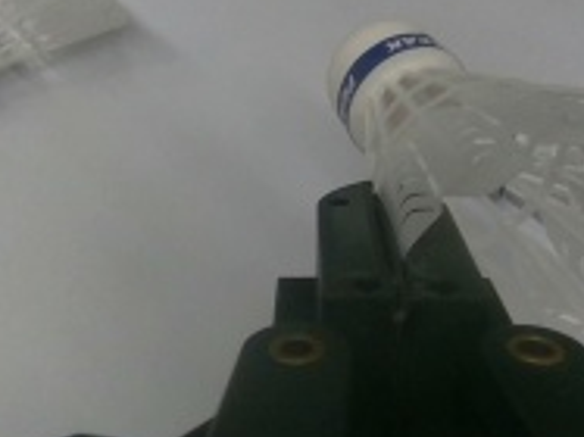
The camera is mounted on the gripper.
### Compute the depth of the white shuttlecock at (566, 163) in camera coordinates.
0.126 m

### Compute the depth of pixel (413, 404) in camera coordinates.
0.079 m

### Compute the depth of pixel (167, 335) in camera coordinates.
0.216 m

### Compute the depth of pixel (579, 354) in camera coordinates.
0.071 m

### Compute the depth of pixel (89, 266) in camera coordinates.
0.224 m

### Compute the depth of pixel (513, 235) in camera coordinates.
0.130 m

